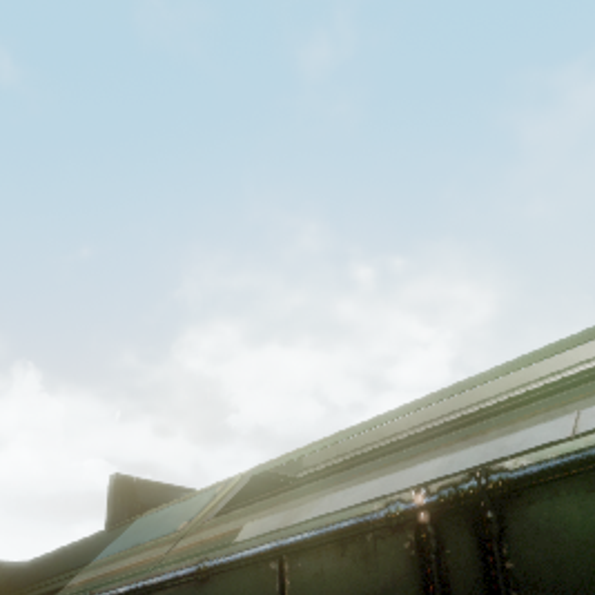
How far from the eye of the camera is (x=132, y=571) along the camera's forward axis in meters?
4.22

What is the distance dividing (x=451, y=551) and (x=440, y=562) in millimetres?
53

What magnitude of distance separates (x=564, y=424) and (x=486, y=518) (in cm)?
63

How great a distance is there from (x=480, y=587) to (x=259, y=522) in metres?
1.76

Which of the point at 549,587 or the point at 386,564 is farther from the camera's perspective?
the point at 386,564

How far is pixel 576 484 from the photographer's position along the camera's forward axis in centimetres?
193

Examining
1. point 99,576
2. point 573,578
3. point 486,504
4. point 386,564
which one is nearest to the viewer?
point 573,578

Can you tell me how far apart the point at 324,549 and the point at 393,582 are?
0.35 m

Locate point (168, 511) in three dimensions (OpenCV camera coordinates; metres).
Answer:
(-0.98, 1.64, 5.19)

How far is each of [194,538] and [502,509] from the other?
8.15 ft

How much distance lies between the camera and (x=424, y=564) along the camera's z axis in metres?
2.19

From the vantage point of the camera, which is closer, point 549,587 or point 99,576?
point 549,587

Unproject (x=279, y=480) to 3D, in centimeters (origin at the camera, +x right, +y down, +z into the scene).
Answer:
(-14, 136, 505)

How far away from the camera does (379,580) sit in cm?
230

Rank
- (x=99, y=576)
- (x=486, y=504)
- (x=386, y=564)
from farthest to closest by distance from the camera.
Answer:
(x=99, y=576) → (x=386, y=564) → (x=486, y=504)

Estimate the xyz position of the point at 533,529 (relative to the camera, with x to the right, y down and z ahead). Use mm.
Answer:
(672, 676, 1974)

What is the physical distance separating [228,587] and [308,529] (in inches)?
20.2

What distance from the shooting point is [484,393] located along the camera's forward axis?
6001mm

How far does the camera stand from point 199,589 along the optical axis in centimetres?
297

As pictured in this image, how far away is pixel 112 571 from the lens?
4.52 m

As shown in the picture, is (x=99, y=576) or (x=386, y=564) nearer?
(x=386, y=564)

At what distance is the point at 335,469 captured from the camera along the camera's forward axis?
491cm

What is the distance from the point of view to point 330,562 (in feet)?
8.14
